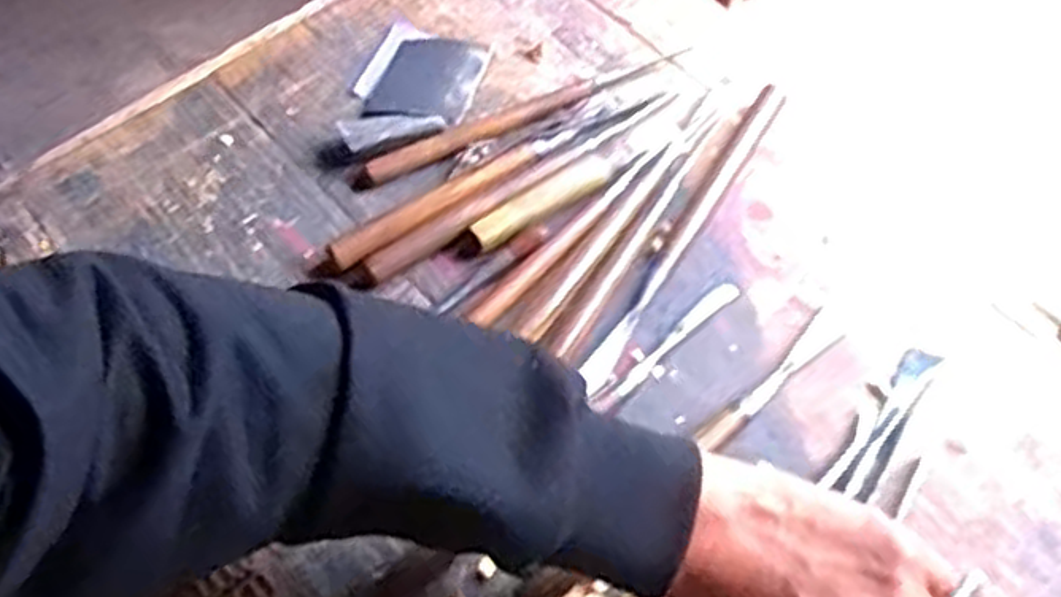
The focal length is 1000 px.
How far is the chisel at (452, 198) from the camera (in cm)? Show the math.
Edge pixels: (312, 272), (560, 134)
True size: about 18.0 cm
Apparent size = sqrt((560 - 312)^2 + (272 - 134)^2) = 284 px
Depth = focal length * true size / apparent size = 1000 * 18.0 / 284 = 63.4 cm
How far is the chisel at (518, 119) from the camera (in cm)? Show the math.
Edge pixels: (351, 181), (690, 46)
True size: about 24.3 cm
Apparent size = sqrt((690 - 351)^2 + (181 - 46)^2) = 365 px
Depth = focal length * true size / apparent size = 1000 * 24.3 / 365 = 66.6 cm
